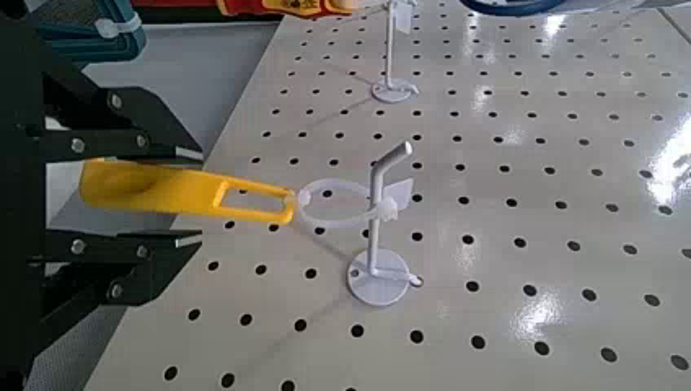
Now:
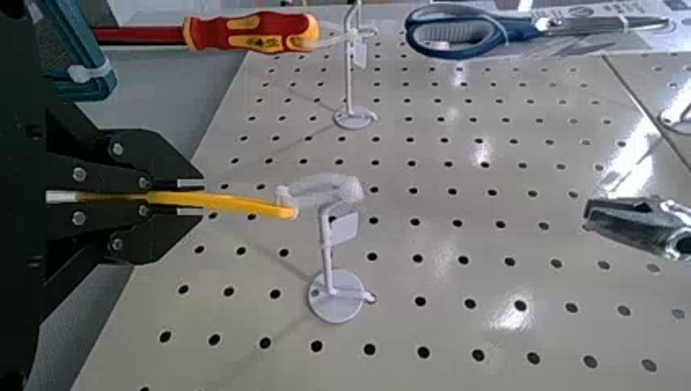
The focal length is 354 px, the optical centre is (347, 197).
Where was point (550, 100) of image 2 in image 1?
[612, 72]
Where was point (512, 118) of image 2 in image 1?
[569, 91]
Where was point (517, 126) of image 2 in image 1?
[575, 100]
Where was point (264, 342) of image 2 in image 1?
[300, 325]
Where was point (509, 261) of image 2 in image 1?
[573, 245]
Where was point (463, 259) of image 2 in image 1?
[520, 242]
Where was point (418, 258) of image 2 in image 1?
[468, 239]
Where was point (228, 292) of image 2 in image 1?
[260, 270]
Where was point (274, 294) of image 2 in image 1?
[310, 273]
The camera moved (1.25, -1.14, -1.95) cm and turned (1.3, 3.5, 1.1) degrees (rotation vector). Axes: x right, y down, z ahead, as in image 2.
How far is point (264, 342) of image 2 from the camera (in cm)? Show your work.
Same point in image 1: (300, 325)
Lens distortion: small
Without the rotation = (300, 325) rotated by (-1.3, -3.5, -1.1) degrees = (280, 337)
Shift in x = 280 − 264 = 16 px
Pixels from centre = 280 − 347 = -67 px
Depth = (focal length × move right − pixels from centre × move ahead) / shift = (354 × 1.25 − (-67) × (-1.95)) / 16 = (442.5 − 130.65) / 16 = 311.85 / 16 = 19.5 cm
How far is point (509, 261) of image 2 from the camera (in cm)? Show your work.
Same point in image 1: (573, 245)
Lens distortion: small
Without the rotation = (573, 245) rotated by (-1.3, -3.5, -1.1) degrees = (545, 247)
Shift in x = 545 − 509 = 36 px
Pixels from centre = 545 − 347 = 198 px
Depth = (focal length × move right − pixels from centre × move ahead) / shift = (354 × 1.25 − 198 × (-1.95)) / 36 = (442.5 − (-386.1)) / 36 = 828.6 / 36 = 23.0 cm
